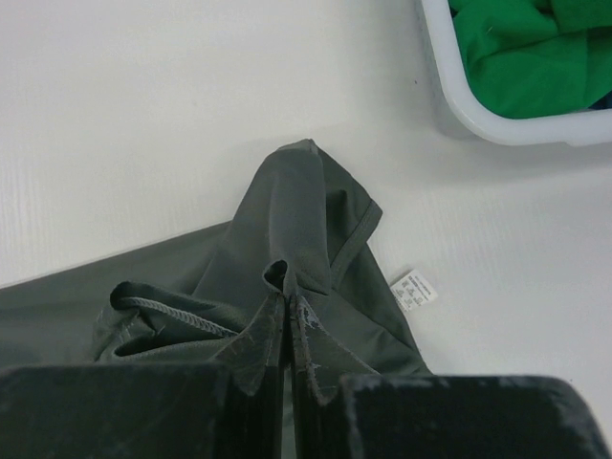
Q1. how far away is the white care label seen at (414, 290) from the camera in this shot
(Unit: metres) Reply in plain English.
A1. 0.309m or so.

Q2. What's the depth to the spot at (545, 157) (metres)? Reply in plain English.
A2. It's about 0.329m away.

Q3. Tell me how far it is between the spot at (32, 90) and the white care label seen at (414, 290). (Unit: metres) Reply in plain English.
A3. Close to 0.324m.

Q4. What's the as-the-crow-flies distance from the spot at (431, 185) to the spot at (397, 312) (metres)? Reply in plain English.
A4. Best guess: 0.099m.

Q5. Tell me how far it is between the spot at (150, 210) and the spot at (535, 100). (Unit: metres) Reply in plain English.
A5. About 0.269m.

